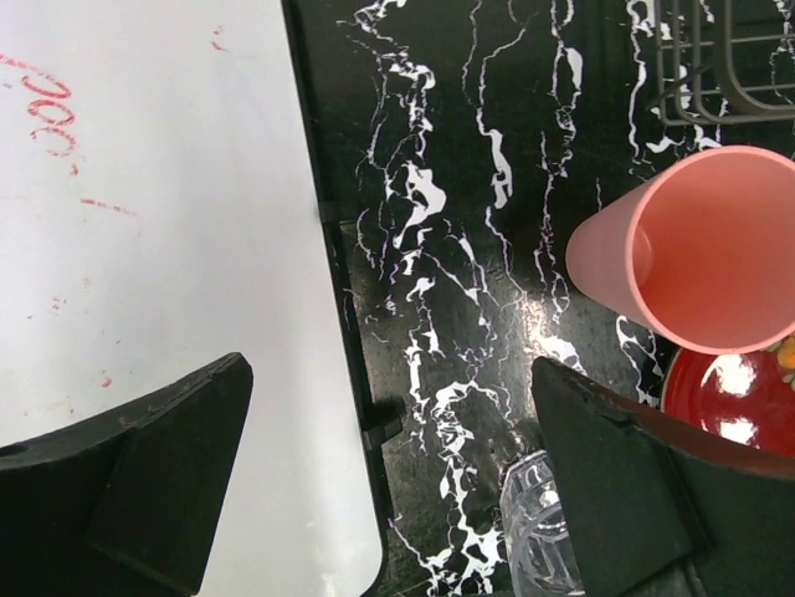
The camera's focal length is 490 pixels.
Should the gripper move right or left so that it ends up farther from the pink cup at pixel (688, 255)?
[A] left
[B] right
A
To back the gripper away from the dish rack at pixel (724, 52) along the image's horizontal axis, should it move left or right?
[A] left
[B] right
A
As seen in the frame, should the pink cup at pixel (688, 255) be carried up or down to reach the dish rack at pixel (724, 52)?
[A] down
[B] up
B
